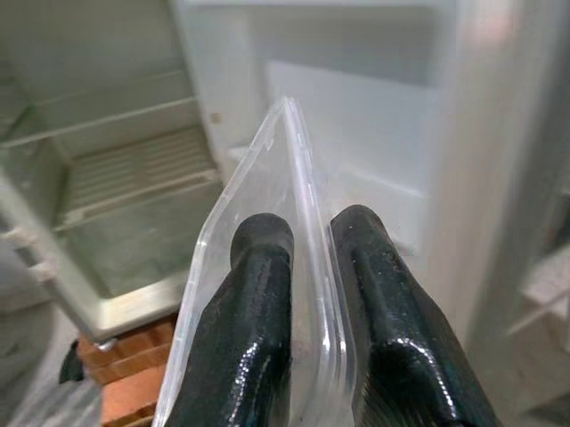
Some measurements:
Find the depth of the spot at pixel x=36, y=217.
approximately 61.7 cm
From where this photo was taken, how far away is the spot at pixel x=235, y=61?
approximately 41.5 cm
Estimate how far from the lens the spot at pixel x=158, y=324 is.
approximately 79.3 cm
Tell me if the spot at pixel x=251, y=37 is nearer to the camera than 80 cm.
yes
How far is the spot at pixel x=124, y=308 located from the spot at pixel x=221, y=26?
approximately 63.3 cm
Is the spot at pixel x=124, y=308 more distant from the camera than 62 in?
no
